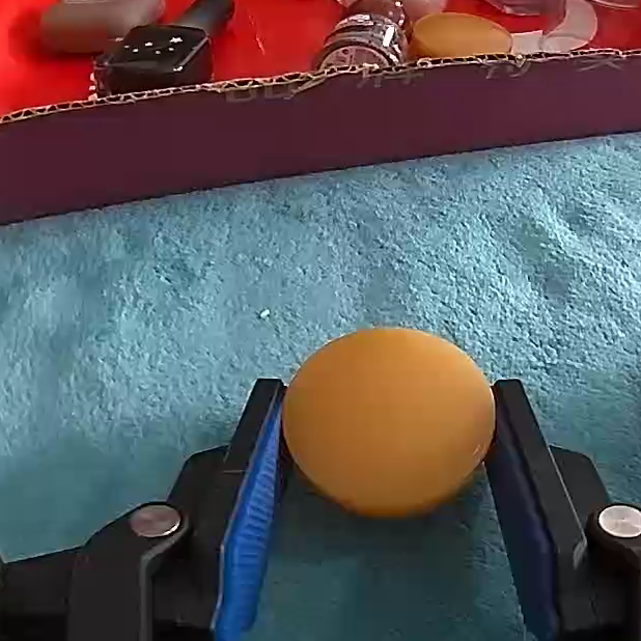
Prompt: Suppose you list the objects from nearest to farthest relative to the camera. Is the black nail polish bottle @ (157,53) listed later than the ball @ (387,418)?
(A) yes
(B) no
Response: A

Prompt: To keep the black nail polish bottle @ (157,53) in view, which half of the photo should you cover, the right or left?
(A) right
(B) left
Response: A

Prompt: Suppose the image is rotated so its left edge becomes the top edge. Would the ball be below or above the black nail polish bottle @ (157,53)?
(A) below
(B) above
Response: A

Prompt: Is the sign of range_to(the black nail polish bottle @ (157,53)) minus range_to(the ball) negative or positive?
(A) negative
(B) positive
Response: B

